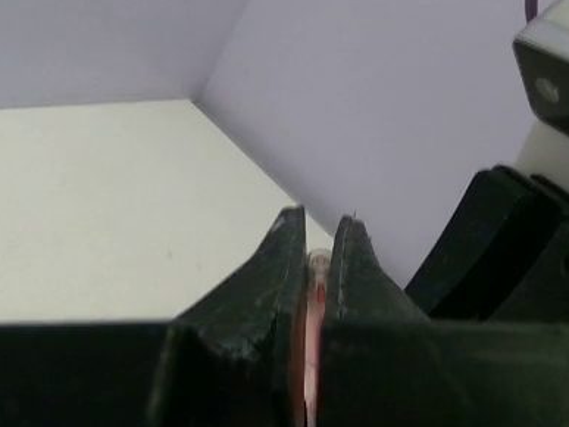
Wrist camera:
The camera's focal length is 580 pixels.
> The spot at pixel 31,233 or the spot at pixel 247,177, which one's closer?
The spot at pixel 31,233.
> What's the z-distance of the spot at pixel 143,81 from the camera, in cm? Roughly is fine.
93 cm.
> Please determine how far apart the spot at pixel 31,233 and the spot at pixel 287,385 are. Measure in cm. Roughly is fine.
62 cm.
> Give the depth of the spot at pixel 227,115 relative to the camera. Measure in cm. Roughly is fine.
105 cm.
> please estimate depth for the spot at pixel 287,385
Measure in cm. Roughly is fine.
8 cm.
